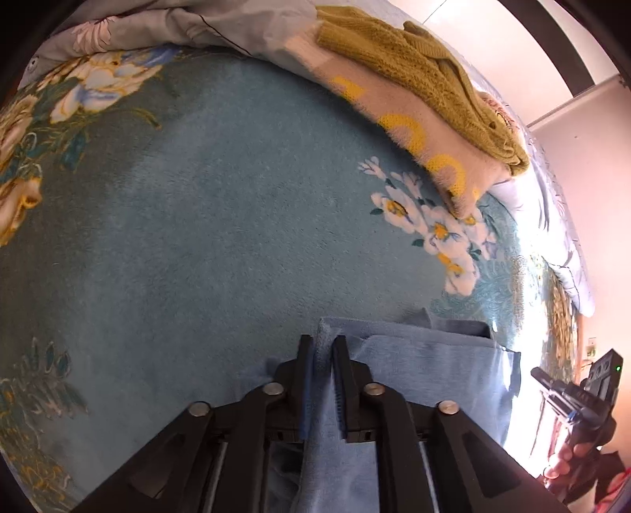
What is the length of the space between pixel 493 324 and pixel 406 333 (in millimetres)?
197

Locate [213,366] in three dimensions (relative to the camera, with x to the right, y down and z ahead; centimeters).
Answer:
(-6.1, 5.6, 12.6)

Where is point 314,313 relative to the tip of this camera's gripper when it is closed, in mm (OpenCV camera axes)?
(-1, -7, 31)

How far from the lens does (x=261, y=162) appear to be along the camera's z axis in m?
0.163

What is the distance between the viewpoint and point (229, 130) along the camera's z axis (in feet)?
0.513

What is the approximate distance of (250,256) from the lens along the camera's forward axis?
0.490 feet

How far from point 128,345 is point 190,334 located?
4.2 cm

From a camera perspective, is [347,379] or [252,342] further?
[252,342]

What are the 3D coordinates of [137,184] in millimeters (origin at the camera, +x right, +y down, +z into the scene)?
(-123, -60, 125)

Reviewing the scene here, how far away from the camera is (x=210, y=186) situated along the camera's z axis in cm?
14.5

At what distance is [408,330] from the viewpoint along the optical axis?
0.153m

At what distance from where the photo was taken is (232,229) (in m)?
0.147

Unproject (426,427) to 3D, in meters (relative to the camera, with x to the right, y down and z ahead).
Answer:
(0.037, 0.052, 0.063)

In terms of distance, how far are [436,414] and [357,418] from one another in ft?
0.088

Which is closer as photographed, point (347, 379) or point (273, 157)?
point (347, 379)

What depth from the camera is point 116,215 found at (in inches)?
4.56

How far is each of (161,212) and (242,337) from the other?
0.096 m

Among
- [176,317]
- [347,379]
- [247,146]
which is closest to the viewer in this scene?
[347,379]

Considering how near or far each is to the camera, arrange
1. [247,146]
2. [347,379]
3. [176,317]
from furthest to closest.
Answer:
[247,146] > [176,317] > [347,379]

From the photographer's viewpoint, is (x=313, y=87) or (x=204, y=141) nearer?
(x=204, y=141)

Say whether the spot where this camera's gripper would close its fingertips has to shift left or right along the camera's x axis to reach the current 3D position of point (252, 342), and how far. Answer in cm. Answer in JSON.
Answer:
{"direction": "left", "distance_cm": 3.9}

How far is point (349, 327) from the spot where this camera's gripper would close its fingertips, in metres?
0.023

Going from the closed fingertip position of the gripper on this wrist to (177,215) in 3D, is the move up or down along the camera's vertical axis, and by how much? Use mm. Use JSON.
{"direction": "up", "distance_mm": 71}

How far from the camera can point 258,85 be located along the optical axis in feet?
0.563

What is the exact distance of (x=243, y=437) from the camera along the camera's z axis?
54 mm

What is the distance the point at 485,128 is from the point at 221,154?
0.293 m
